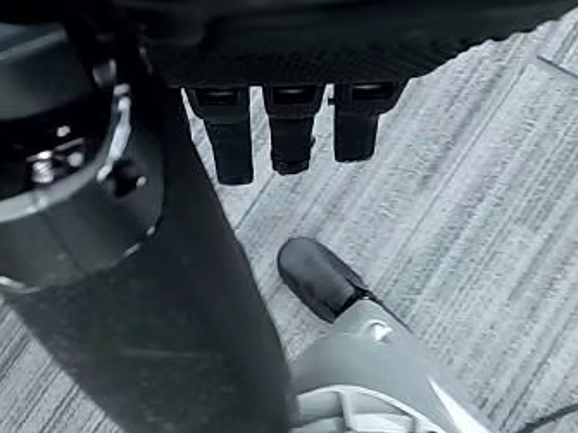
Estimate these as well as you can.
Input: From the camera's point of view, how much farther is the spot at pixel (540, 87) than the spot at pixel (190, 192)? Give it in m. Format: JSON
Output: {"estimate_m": 0.563}
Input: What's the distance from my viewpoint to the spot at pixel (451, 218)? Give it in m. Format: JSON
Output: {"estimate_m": 0.614}
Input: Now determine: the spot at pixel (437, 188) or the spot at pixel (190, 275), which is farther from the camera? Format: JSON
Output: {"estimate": "spot at pixel (437, 188)"}
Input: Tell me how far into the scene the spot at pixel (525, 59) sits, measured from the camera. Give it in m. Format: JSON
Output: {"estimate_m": 0.640}
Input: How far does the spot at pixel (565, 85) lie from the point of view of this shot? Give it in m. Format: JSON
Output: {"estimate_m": 0.633}
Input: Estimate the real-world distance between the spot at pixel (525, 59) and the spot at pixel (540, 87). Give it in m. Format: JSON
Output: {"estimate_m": 0.038}
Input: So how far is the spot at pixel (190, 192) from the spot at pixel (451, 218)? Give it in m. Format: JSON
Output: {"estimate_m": 0.579}
